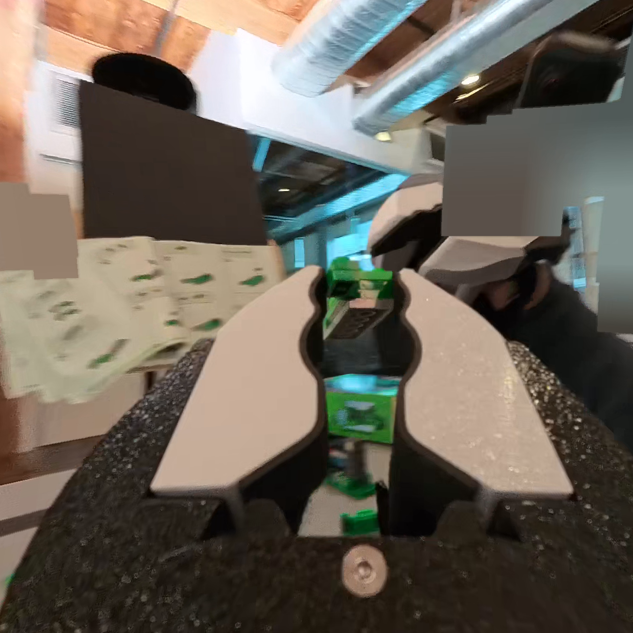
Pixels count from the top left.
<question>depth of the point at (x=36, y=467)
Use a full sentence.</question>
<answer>The point at (x=36, y=467) appears at a camera distance of 289.6 cm.</answer>
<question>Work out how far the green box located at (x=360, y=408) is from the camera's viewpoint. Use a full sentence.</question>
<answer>From the viewpoint of this photo, the green box located at (x=360, y=408) is 65.2 cm away.</answer>
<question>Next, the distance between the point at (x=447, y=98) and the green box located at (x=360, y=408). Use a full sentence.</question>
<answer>As the crow flies, the point at (x=447, y=98) to the green box located at (x=360, y=408) is 452.8 cm.</answer>
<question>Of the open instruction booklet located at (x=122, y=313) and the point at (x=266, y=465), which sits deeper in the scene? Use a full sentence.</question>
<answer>Comparing the point at (x=266, y=465) and the open instruction booklet located at (x=122, y=313), the more distant object is the open instruction booklet located at (x=122, y=313).</answer>
